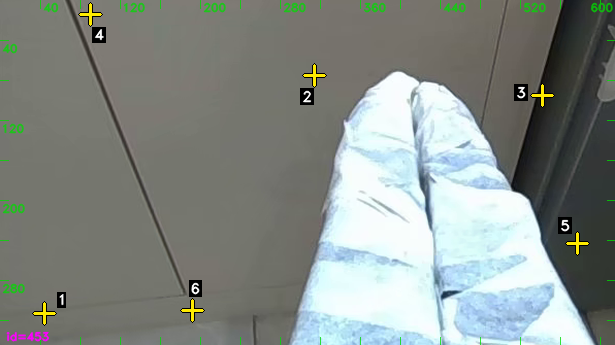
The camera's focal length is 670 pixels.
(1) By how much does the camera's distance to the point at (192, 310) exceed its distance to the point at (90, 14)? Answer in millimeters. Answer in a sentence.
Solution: I'd say 529 millimeters.
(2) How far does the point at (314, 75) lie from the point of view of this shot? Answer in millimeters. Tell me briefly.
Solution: Close to 788 millimeters.
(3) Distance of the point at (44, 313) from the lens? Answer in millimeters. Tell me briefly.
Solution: 1154 millimeters from the camera.
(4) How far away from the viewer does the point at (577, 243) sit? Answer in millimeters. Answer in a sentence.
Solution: It's 1013 millimeters away.
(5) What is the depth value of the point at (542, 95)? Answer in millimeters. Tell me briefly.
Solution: About 884 millimeters from the camera.
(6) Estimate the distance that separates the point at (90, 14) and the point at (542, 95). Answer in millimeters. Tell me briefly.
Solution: 564 millimeters or so.
